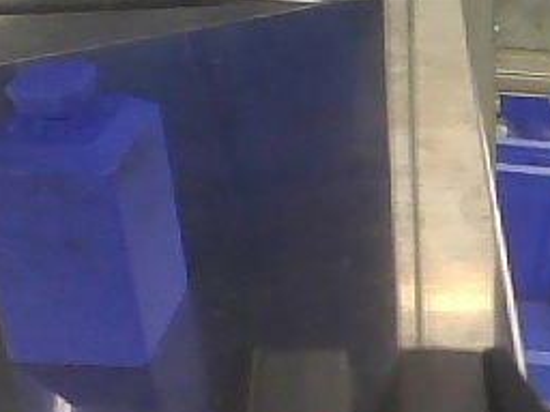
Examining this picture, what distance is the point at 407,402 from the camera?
4.03 inches

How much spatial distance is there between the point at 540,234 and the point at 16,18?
0.776 m

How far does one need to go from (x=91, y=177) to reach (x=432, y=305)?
4.49 inches

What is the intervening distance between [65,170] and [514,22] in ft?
1.322

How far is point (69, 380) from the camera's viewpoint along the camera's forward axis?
316mm

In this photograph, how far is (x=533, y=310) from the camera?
124.6cm

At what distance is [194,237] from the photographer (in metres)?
0.375

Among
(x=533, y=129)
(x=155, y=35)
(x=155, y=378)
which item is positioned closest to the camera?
(x=155, y=378)

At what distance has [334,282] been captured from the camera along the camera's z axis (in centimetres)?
34.6

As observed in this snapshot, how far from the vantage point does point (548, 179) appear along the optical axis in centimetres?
118.6

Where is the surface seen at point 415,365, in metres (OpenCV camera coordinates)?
(0.014, 0.016, 0.108)

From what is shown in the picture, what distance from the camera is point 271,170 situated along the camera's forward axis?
0.420 m

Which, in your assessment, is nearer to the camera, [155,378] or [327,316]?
[155,378]

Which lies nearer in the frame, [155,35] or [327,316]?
[327,316]

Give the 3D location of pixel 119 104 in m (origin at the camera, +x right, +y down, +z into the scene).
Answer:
(-0.046, -0.030, 0.318)

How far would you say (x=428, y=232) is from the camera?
0.369 m

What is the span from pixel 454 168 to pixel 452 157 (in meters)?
0.011

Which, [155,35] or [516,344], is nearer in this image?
[516,344]

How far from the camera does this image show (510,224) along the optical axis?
1.239 metres

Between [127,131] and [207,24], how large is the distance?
29.2 cm

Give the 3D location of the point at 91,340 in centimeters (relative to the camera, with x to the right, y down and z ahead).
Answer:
(-5.3, 3.9, 32.0)

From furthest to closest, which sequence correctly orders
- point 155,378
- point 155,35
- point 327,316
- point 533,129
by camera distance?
point 533,129 > point 155,35 > point 327,316 > point 155,378

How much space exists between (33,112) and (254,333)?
0.298ft
